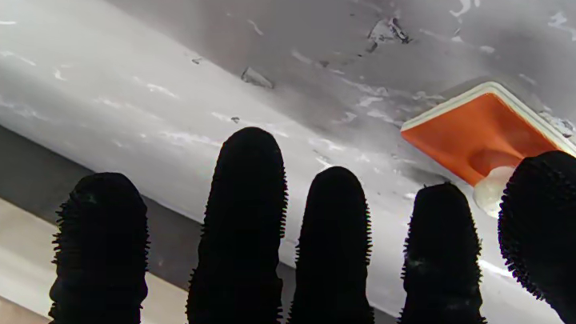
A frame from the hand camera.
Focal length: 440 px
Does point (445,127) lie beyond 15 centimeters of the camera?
No.

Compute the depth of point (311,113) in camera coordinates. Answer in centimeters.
Around 12.8 centimeters.

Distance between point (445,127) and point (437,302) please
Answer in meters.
Around 0.041 meters.

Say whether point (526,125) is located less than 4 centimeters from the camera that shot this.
No.

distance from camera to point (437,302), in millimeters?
Around 100 millimeters.

